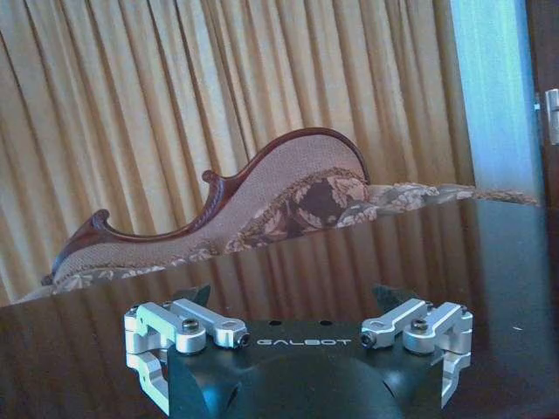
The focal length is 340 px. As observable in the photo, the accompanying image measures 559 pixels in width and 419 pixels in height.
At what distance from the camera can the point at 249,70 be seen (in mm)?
2205

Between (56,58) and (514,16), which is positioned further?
(56,58)

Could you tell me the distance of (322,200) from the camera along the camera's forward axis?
4.869 feet

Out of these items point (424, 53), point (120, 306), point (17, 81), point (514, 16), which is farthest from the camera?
point (424, 53)

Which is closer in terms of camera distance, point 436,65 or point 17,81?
point 17,81

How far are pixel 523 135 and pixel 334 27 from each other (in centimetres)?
131.9

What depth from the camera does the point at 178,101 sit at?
2.135 m

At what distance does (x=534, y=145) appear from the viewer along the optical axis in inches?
61.69

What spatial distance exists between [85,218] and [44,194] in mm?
278

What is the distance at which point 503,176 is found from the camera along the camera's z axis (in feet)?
5.941

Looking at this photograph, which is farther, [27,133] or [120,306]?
[27,133]

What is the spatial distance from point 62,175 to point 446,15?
2.717m

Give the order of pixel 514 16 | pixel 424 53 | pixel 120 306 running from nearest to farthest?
1. pixel 120 306
2. pixel 514 16
3. pixel 424 53

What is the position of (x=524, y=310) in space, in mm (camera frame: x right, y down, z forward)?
(197, 78, 269)

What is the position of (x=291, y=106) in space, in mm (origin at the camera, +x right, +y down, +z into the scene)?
(104, -694, 2255)

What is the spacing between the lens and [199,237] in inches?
66.17

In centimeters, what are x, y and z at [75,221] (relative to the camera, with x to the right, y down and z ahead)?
(-126.6, 5.9, 215.1)

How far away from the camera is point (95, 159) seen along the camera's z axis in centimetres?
211.3

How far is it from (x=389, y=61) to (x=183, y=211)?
1.696 m

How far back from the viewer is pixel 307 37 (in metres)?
2.229

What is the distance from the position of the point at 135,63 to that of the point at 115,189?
2.608ft

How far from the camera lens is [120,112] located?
6.930 ft

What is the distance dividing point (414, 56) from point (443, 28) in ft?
0.835
